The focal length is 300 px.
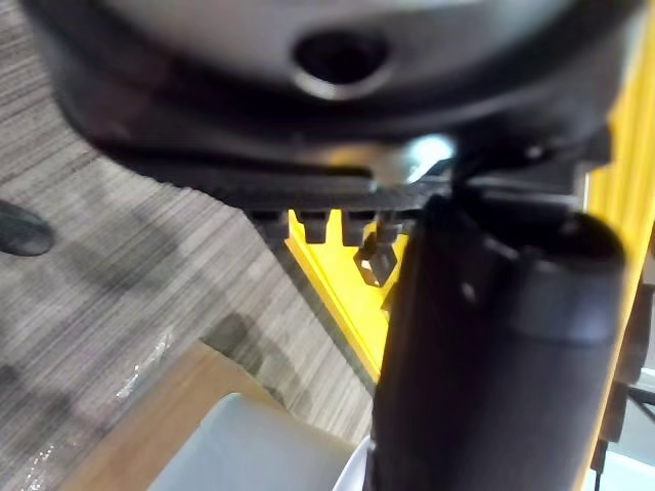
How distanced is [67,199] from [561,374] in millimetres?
724

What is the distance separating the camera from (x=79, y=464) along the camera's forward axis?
1.932ft

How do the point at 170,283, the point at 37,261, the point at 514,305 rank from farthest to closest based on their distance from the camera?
1. the point at 170,283
2. the point at 37,261
3. the point at 514,305

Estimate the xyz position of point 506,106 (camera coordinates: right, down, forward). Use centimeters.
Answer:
(2.4, -2.3, 4.5)

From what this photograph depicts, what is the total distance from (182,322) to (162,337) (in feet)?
0.17

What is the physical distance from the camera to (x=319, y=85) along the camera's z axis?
1.73 inches

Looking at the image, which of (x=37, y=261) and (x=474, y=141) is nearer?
(x=474, y=141)

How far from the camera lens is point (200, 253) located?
73.2 centimetres

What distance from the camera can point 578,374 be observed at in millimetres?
45

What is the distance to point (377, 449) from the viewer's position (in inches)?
2.72

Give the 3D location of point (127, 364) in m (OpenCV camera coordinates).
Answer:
(-0.453, 0.218, 0.650)

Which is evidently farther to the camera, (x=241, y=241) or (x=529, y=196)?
(x=241, y=241)

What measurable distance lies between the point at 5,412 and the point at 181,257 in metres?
0.40

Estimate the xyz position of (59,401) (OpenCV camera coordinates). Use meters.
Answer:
(-0.528, 0.262, 0.567)

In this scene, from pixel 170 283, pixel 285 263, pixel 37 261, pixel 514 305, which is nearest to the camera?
pixel 514 305

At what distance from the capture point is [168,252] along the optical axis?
67.6 centimetres

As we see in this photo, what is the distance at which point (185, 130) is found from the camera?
4.8 centimetres

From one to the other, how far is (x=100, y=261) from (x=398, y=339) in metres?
0.70

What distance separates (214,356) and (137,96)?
665 millimetres

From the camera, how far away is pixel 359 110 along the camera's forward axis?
46 mm

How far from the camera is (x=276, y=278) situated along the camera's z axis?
3.048 ft

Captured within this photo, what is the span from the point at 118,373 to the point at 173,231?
31.8 cm

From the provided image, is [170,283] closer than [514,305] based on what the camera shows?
No
